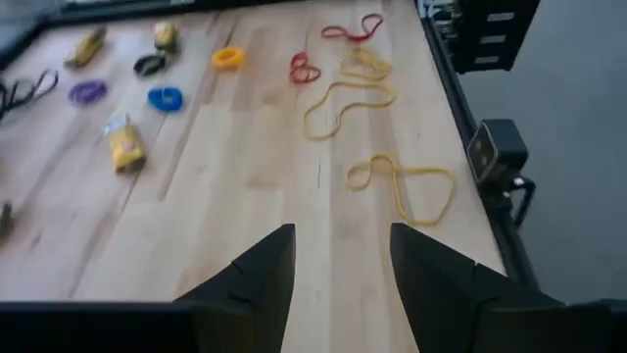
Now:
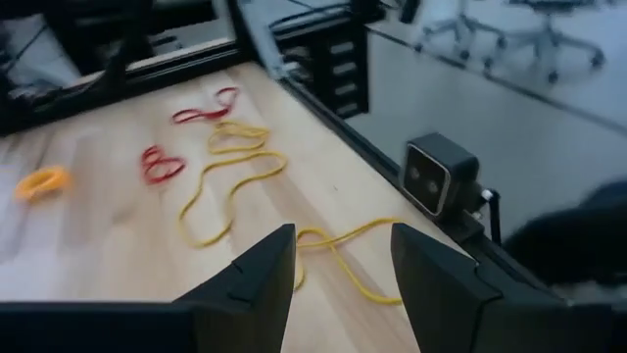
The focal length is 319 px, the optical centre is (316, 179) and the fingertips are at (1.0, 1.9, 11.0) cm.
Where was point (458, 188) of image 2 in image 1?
[503, 168]
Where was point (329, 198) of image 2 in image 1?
[410, 140]
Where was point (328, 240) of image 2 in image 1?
[394, 168]
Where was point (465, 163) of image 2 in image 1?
[515, 152]
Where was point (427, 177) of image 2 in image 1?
[483, 152]
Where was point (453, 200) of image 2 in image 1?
[496, 176]
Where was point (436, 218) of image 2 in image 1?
[478, 184]
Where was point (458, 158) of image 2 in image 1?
[511, 146]
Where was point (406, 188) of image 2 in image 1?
[468, 153]
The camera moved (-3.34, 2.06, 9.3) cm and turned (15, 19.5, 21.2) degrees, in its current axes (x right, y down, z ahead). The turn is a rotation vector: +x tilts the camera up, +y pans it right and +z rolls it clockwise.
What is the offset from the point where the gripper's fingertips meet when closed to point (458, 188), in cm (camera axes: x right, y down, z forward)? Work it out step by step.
In image 1: (503, 168)
Lens distortion: small
Without the rotation = (503, 168) rotated by (-15, -19.5, -21.2) degrees = (379, 207)
Shift in x = 379 − 458 = -79 px
Pixels from centre = 379 − 316 = 63 px
Depth = (focal length × move right − pixels from centre × move ahead) / shift = (319 × (-3.34) − 63 × 9.3) / (-79) = (-1065.46 − 585.9) / (-79) = -1651.36 / (-79) = 20.9 cm
Right of the camera = (x − centre x) × depth / focal length = (458 − 316) × 20.9 / 319 = 9.3 cm
Down from the camera = (y − centre y) × depth / focal length = (188 − 179) × 20.9 / 319 = 0.6 cm
Offset = (right, down, depth) − fingertips = (9.3, 0.6, 20.9) − (1.0, 1.9, 11.0) = (8.3, -1.3, 9.9) cm
Between the fingers? no
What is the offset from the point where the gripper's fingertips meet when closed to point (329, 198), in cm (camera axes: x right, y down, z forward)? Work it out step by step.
In image 1: (410, 140)
Lens distortion: small
Without the rotation = (410, 140) rotated by (-15, -19.5, -21.2) degrees = (296, 212)
Shift in x = 296 − 329 = -33 px
Pixels from centre = 296 − 316 = -20 px
Depth = (focal length × move right − pixels from centre × move ahead) / shift = (319 × (-3.34) − (-20) × 9.3) / (-33) = (-1065.46 − (-186)) / (-33) = -879.46 / (-33) = 26.7 cm
Right of the camera = (x − centre x) × depth / focal length = (329 − 316) × 26.7 / 319 = 1.1 cm
Down from the camera = (y − centre y) × depth / focal length = (198 − 179) × 26.7 / 319 = 1.6 cm
Offset = (right, down, depth) − fingertips = (1.1, 1.6, 26.7) − (1.0, 1.9, 11.0) = (0.1, -0.3, 15.7) cm
Between the fingers? no
